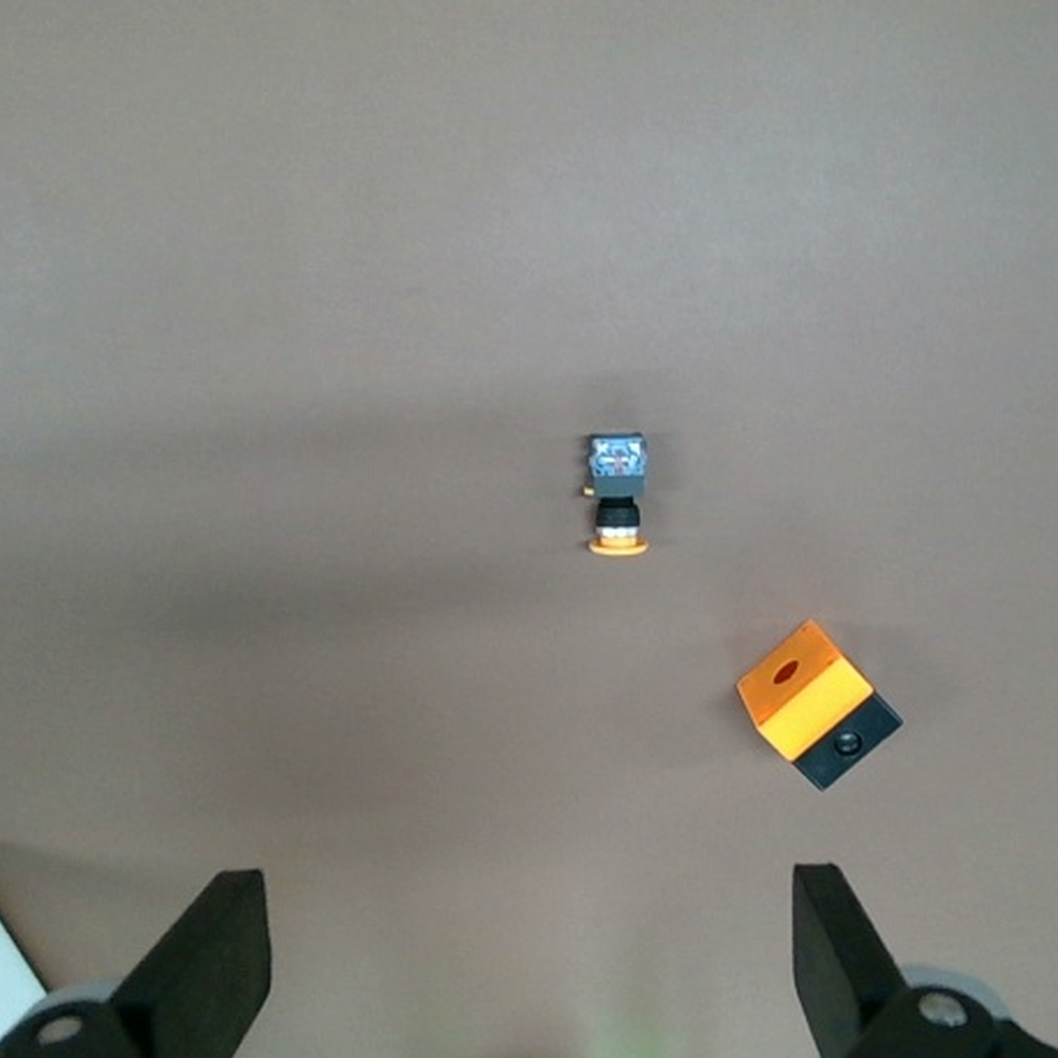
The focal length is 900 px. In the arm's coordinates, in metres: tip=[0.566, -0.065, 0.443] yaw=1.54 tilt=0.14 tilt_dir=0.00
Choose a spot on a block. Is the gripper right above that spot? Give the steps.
Block: pixel (807, 698)
Where the gripper would land: (563, 479)
Gap right in the image ≈ 0.153 m
Gap up in the image ≈ -0.129 m
Image right, in the arm's axes = (cos(yaw), sin(yaw)) = (cos(1.54), sin(1.54)) = (0.031, 1.000)
Image up, in the arm's axes = (-sin(yaw), cos(yaw)) = (-1.000, 0.031)
Move = gap right × image right + gap up × image up = 0.153 × (0.031, 1.000) + (-0.129) × (-1.000, 0.031) = (0.134, 0.149) m
New position = tip + move = (0.566, -0.065) + (0.134, 0.149) = (0.700, 0.084) m
Length of the move = √(0.134² + 0.149²) = 0.200 m
Lined up (within 0.02 m)? 0.200 ≥ 0.02, so no
